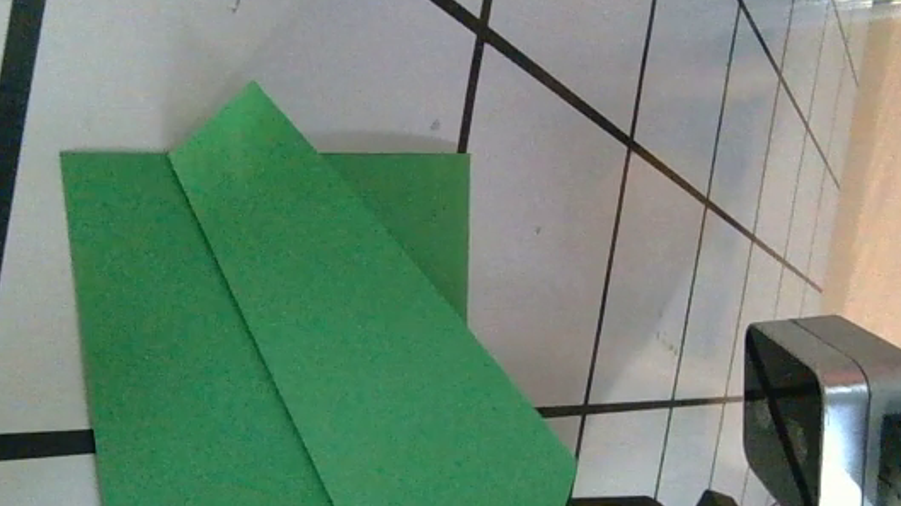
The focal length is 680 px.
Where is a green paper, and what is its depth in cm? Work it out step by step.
Position in the image: (205, 462)
Edges: (104, 502), (286, 413)
Apparent size = sqrt((286 - 104)**2 + (502 - 413)**2) = 203 px
Real size ~ 3.4 cm
Depth = focal length * real size / apparent size = 680 * 3.4 / 203 = 11.4 cm
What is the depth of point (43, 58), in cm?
9.3
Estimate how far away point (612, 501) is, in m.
0.193
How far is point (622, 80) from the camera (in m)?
0.237
